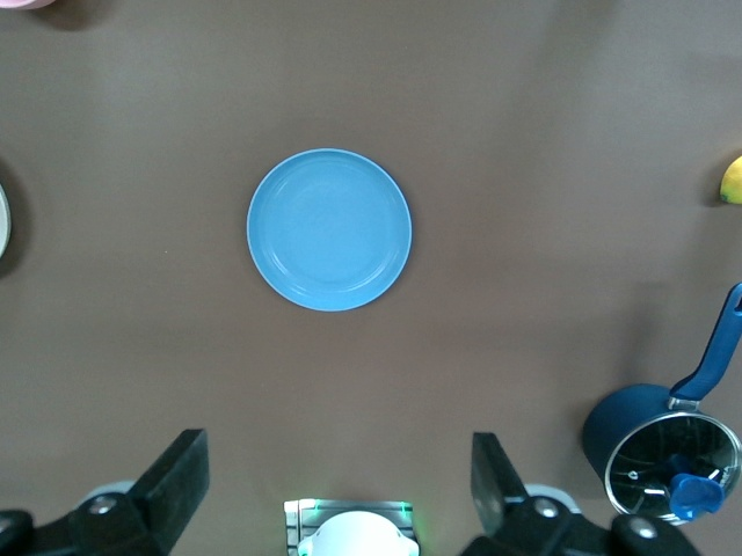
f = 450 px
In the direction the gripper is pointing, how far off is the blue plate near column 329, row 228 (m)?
Roughly 0.412m.

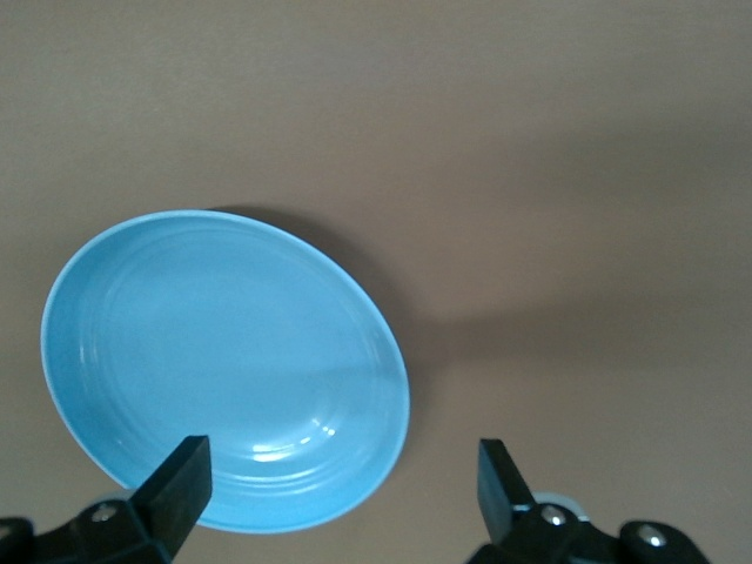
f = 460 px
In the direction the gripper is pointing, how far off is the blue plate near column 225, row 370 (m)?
Roughly 0.097m.

